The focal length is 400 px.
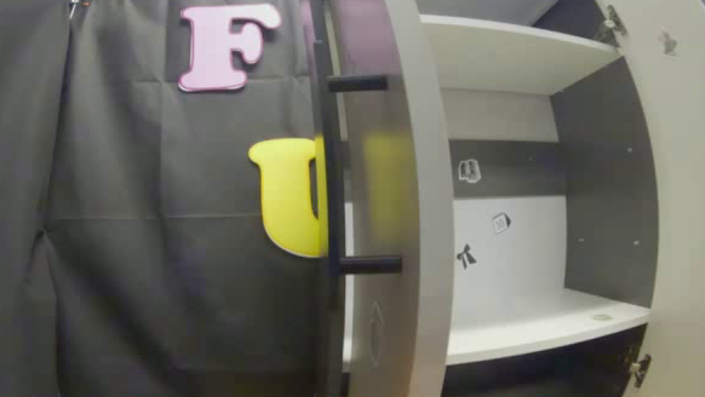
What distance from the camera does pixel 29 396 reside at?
0.52m

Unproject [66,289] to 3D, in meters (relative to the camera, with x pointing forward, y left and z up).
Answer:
(0.711, 0.667, -0.253)

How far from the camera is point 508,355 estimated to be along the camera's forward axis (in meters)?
0.39

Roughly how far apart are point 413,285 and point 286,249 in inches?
28.13

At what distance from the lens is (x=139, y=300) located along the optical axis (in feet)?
2.54

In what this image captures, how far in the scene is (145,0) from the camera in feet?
3.05

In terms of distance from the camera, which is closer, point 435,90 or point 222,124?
point 435,90

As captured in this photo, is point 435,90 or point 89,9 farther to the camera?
point 89,9

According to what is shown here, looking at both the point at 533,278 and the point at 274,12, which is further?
the point at 274,12

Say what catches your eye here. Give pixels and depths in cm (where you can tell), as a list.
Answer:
- white cabinet (515, 324): 55.0 cm
- black bar handle (332, 173)

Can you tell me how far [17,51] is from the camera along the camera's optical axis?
0.62 meters

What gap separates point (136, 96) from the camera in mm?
867

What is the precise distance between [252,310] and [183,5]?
1034mm

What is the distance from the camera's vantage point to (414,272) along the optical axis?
0.16 metres

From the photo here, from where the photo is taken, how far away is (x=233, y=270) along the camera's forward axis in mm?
840

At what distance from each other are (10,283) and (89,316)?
0.758ft

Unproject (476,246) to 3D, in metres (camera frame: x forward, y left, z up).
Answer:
(0.721, -0.245, -0.098)

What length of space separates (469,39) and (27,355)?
108.9cm
